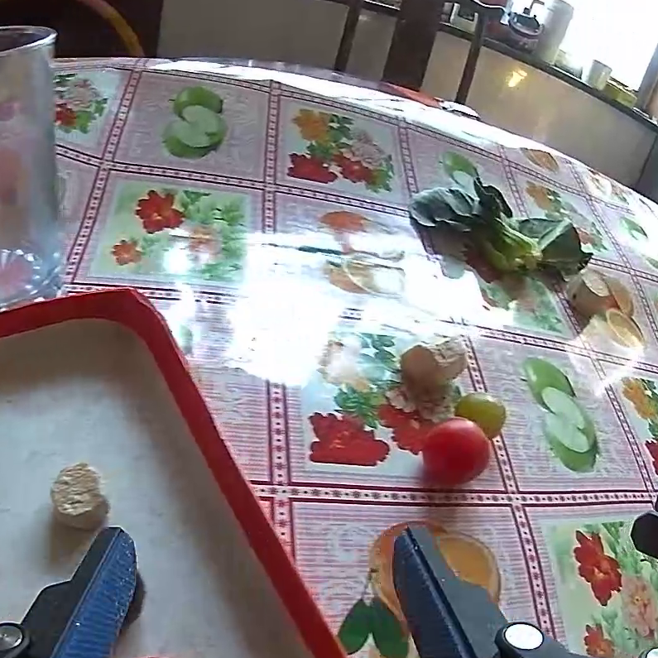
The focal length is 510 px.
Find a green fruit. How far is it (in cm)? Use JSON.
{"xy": [478, 408], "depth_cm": 24.4}
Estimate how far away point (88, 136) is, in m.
0.331
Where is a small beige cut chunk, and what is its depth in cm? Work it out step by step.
Pixel: (79, 501)
Edge pixels: (67, 466), (87, 528)
Size in the image = √((87 − 67)² + (528 − 466)²) = 65 px
Actual size ≈ 2.5 cm
Depth = focal length × actual size / size in the image = 510 × 2.5 / 65 = 19.6 cm
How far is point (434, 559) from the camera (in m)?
0.098
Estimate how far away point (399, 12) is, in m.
1.055
